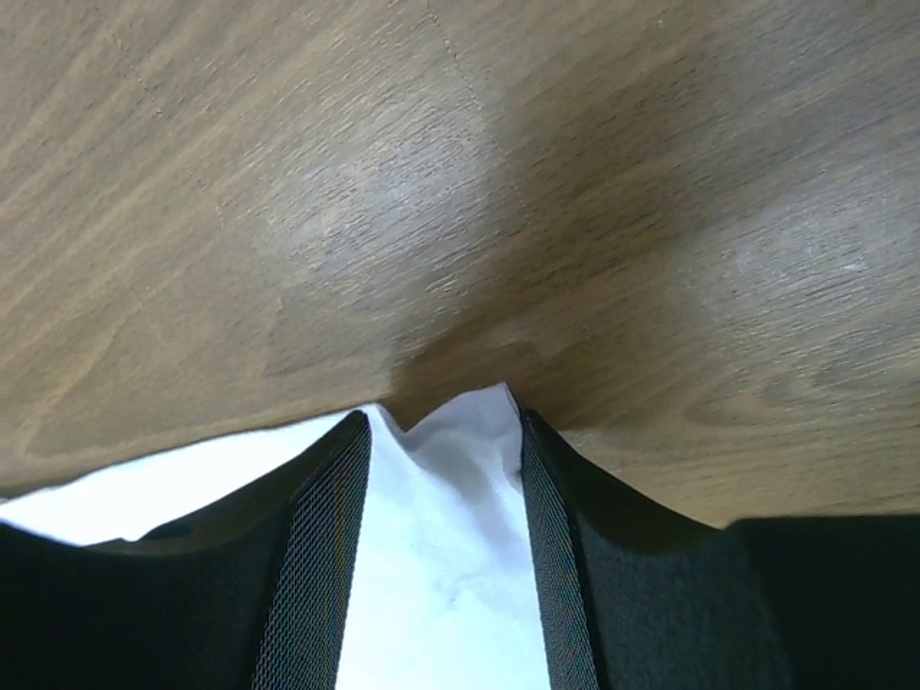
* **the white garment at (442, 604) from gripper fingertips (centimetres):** 8.5
